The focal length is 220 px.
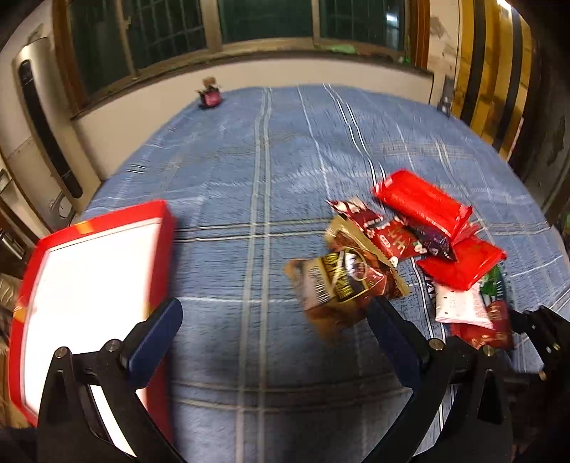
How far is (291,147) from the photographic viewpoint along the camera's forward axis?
292 mm

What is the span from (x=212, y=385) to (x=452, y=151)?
0.476 metres

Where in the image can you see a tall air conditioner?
(43, 125)

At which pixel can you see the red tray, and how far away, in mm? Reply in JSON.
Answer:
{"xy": [107, 221], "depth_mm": 204}

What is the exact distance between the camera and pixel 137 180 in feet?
0.987

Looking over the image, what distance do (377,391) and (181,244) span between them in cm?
23.2

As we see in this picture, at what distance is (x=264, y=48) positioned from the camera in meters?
0.886

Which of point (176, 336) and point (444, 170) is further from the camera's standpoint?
point (444, 170)

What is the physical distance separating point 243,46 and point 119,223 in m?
1.227

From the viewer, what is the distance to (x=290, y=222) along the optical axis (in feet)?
0.766

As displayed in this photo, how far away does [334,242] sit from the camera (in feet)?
0.633

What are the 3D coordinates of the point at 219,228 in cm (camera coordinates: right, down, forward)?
(-5.9, -0.5, 23.2)

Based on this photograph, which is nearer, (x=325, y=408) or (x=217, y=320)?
(x=325, y=408)

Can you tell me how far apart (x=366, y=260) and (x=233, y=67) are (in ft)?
4.314

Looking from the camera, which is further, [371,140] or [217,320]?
[371,140]

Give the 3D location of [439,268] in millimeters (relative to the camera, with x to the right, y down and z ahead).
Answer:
(166, 35, 173)

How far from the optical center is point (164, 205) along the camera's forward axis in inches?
8.08

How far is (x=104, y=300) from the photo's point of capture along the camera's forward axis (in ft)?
0.547

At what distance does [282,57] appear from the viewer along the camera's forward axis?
36.94 inches

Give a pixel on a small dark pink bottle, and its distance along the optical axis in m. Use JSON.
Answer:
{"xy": [210, 96], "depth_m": 0.477}

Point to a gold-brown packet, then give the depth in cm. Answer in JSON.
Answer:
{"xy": [342, 285], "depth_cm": 14.5}
